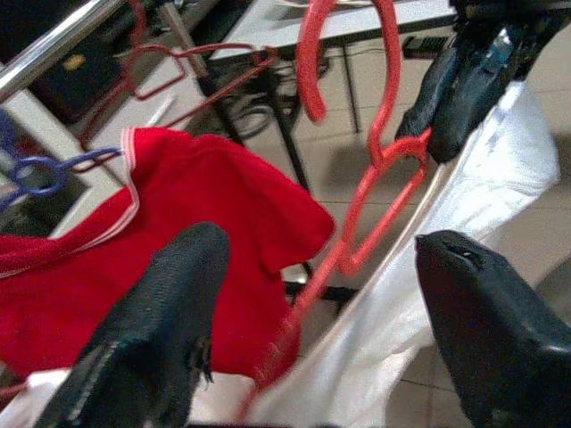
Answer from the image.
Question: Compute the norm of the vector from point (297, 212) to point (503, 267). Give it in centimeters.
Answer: That's roughly 36.8 cm.

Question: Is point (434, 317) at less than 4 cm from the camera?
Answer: no

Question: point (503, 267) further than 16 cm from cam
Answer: no

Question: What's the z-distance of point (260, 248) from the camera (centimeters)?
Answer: Depth: 48.1 cm.

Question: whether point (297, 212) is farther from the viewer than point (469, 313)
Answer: yes

